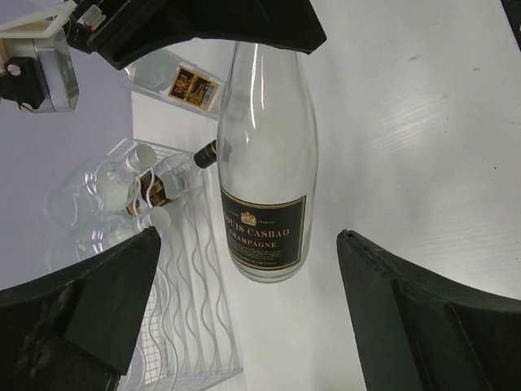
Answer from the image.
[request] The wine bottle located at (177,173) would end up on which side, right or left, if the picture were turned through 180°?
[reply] Right
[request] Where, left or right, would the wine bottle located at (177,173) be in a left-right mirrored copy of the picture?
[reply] Right
